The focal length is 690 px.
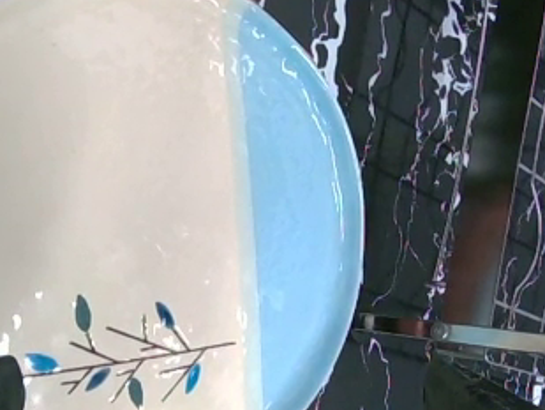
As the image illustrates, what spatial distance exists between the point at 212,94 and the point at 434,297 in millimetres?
225

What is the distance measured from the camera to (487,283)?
344 mm

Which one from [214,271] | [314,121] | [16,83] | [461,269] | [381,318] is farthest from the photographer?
[381,318]

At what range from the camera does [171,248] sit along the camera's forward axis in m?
0.27

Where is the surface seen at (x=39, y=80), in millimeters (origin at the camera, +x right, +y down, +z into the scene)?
(-81, -43, 239)

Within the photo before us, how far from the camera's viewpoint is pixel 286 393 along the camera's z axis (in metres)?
0.31

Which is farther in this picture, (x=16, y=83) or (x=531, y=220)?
(x=531, y=220)

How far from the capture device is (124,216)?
0.852 feet

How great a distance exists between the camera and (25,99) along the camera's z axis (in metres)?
0.23

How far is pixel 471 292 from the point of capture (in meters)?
0.35

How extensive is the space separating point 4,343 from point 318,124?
0.553ft

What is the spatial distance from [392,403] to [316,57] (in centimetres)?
20.7

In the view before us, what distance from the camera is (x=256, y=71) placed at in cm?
30.1

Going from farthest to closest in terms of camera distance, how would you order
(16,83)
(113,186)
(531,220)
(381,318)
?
(531,220) → (381,318) → (113,186) → (16,83)

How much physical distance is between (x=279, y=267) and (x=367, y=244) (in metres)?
0.10

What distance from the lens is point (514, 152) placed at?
35.9cm

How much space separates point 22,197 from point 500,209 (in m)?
0.23

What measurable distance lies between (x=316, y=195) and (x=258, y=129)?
1.70 inches

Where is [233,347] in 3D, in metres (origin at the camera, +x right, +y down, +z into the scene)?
(-0.017, 0.061, 0.291)

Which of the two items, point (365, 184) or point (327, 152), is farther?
point (365, 184)

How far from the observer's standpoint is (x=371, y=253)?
40.2cm

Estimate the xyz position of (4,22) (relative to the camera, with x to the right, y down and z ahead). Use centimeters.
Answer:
(-8.8, -5.9, 22.7)

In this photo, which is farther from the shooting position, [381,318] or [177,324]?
[381,318]
